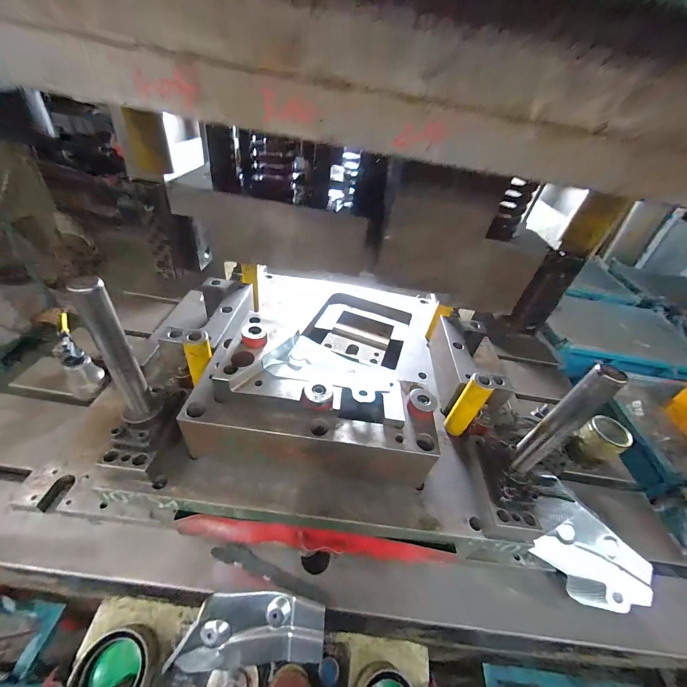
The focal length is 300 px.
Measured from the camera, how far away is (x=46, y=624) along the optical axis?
0.720m

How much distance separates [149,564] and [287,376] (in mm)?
391

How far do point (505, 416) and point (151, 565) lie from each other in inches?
29.85

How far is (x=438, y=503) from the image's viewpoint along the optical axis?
0.504 metres

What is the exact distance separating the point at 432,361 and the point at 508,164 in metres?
0.612

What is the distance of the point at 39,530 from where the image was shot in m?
0.490

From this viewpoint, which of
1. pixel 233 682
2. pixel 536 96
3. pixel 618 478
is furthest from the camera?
pixel 618 478

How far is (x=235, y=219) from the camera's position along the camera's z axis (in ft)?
0.902

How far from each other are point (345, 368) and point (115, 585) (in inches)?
19.35

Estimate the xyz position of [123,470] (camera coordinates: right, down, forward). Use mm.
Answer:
(-321, 184, 440)

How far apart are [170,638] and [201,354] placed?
16.74 inches

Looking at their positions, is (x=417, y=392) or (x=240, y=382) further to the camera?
(x=417, y=392)

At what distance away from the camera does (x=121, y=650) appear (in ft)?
1.442

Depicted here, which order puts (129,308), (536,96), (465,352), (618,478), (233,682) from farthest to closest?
(129,308) → (618,478) → (465,352) → (233,682) → (536,96)

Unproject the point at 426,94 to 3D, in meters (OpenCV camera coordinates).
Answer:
(0.040, -0.119, 0.145)

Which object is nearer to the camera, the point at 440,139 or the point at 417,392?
the point at 440,139

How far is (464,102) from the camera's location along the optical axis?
0.146m

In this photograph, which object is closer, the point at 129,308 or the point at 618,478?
the point at 618,478

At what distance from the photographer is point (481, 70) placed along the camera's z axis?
0.138 meters

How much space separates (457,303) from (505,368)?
795 millimetres

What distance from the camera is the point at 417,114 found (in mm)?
151

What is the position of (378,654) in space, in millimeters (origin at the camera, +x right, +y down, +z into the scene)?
(54, 471, 459)

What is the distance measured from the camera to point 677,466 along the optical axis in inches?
60.65
